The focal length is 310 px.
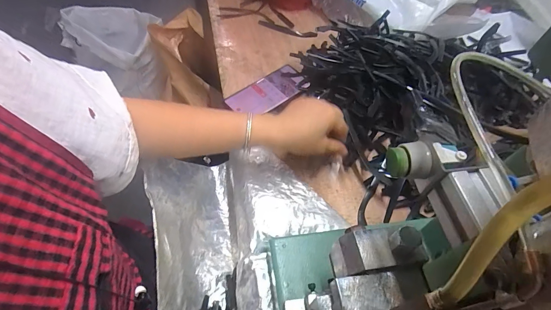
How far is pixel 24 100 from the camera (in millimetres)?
233

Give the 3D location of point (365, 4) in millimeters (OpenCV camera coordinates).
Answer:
(196, -327, 667)

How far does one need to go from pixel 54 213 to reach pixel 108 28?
1.19 metres

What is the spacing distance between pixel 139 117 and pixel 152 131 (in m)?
0.02

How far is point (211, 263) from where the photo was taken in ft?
1.70

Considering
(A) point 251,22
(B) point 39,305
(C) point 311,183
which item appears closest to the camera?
(B) point 39,305

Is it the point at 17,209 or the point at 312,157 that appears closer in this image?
the point at 17,209

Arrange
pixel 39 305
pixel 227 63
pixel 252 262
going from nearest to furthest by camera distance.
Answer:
1. pixel 39 305
2. pixel 252 262
3. pixel 227 63

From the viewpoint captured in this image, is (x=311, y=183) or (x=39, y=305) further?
(x=311, y=183)

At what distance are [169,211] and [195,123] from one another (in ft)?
0.48

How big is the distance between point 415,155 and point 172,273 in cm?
36.3

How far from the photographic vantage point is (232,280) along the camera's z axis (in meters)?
0.51

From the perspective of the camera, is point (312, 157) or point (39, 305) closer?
point (39, 305)

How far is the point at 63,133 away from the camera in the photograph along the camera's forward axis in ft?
0.86

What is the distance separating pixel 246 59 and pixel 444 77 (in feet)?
1.30

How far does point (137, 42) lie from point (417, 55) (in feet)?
3.54

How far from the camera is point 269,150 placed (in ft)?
1.71

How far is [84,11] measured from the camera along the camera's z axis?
43.90 inches

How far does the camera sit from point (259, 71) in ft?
2.16

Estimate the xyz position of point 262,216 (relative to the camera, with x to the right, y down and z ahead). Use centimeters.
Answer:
(-1.9, 9.0, 44.6)

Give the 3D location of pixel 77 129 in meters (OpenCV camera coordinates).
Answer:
(-0.178, -0.023, 0.275)

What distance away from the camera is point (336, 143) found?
46.8cm

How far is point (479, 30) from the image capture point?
674 millimetres
